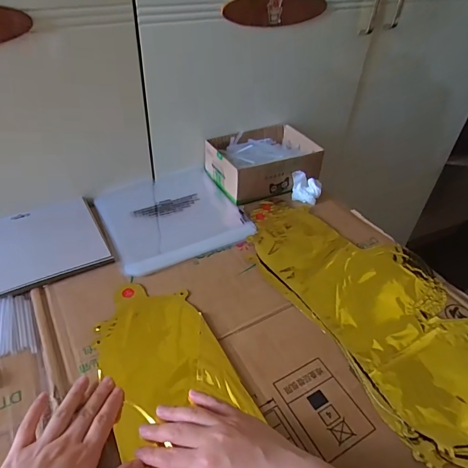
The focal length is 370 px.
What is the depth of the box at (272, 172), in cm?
70.7
